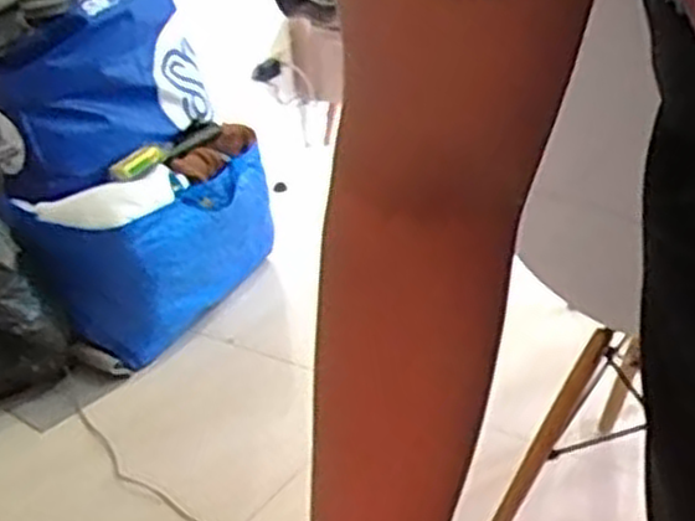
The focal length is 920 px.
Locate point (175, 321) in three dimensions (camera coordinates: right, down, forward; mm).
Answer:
(-321, 115, 1685)

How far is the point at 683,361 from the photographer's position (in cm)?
49.9

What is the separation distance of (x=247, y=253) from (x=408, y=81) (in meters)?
1.516

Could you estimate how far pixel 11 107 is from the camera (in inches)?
58.60

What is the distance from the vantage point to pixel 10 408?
155.4 centimetres

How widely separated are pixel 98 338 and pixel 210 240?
0.878 ft

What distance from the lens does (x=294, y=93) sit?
238.7 cm

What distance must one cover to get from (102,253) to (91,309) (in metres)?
0.105

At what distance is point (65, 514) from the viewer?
53.98 inches

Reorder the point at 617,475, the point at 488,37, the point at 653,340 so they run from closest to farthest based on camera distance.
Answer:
the point at 488,37 < the point at 653,340 < the point at 617,475

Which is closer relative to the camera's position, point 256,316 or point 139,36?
point 139,36

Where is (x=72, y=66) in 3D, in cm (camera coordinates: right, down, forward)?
(-45.4, -31.9, 151.1)

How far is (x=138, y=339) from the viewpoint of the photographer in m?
1.632

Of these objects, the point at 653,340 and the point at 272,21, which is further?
the point at 272,21

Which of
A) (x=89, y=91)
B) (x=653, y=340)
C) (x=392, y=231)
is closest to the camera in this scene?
(x=392, y=231)

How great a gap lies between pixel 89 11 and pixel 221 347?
633 millimetres

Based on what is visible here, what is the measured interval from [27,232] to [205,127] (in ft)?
1.308

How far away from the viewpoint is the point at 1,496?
56.22 inches

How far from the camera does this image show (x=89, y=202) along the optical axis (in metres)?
1.527

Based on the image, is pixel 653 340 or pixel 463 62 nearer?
pixel 463 62

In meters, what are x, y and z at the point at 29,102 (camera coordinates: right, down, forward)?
(-0.518, -0.256, 1.483)

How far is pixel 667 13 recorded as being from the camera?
460mm

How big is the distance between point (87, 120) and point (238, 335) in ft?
1.674
